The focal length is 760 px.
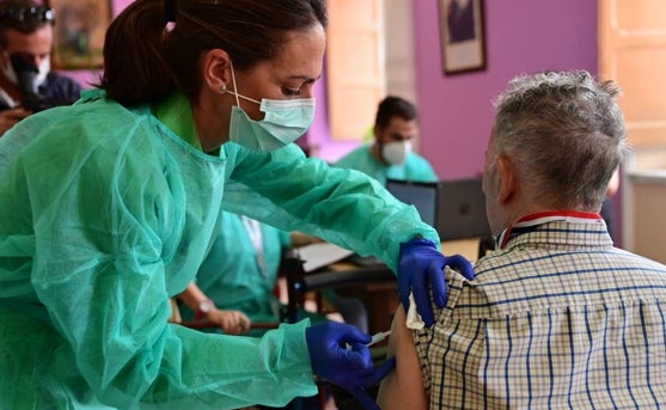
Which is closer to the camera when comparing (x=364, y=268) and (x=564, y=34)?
(x=364, y=268)

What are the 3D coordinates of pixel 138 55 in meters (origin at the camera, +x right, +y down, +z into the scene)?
(-0.27, -0.21, 1.06)

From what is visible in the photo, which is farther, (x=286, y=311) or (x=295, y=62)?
(x=286, y=311)

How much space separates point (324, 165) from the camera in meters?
1.44

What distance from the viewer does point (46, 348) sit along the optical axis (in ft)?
3.49

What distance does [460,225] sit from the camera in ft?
9.06

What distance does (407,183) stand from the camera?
2509 mm

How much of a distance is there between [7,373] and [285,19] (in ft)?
2.04

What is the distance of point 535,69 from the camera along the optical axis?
429 cm

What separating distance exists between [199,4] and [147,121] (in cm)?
18

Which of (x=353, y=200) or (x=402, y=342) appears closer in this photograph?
(x=402, y=342)

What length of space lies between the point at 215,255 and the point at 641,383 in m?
1.80

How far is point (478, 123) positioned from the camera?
15.6 ft

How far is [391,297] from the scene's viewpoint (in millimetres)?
2546

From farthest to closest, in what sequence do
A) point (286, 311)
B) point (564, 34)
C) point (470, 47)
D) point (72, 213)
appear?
point (470, 47)
point (564, 34)
point (286, 311)
point (72, 213)

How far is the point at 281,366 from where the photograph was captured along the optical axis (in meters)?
0.97

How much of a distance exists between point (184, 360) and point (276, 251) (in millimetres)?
1811

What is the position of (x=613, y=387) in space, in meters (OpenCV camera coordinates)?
(0.36, 0.24, 0.98)

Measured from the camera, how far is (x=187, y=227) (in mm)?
1131

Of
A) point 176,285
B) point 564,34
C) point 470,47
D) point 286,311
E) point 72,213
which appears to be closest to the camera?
point 72,213

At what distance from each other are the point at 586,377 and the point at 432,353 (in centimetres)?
20

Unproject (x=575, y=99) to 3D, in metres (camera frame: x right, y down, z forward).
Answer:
(0.34, -0.15, 1.05)

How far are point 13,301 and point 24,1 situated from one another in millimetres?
1409
